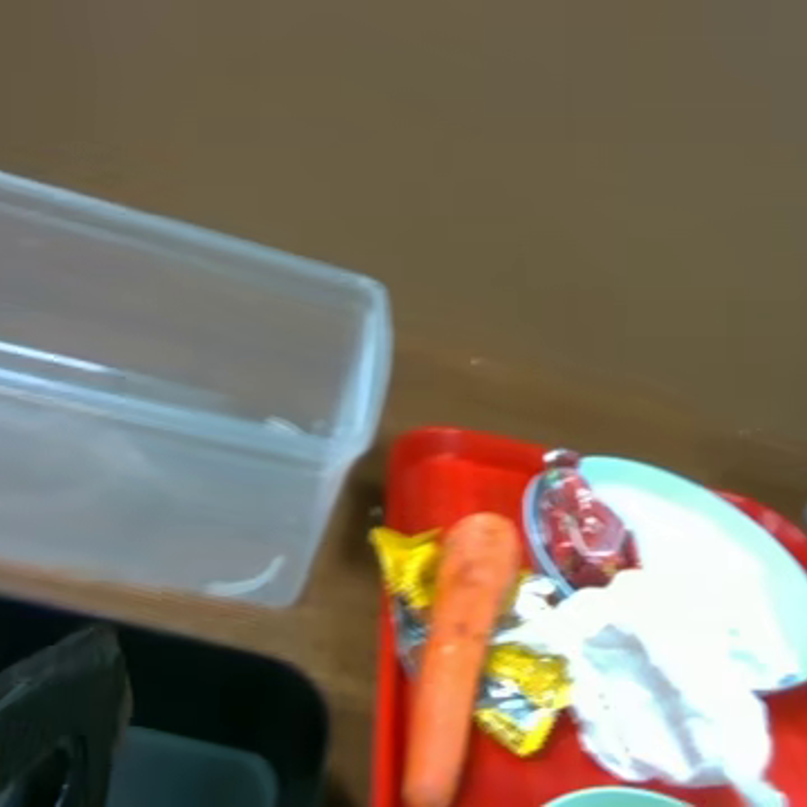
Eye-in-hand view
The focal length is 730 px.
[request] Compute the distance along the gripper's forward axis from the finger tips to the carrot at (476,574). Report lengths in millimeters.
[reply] ~190 mm.
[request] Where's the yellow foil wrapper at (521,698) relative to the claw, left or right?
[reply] Right.
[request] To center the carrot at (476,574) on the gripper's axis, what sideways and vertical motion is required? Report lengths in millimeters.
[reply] 4 mm to the left / 140 mm down.
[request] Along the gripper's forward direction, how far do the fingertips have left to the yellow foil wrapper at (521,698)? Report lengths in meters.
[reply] ~0.151 m.
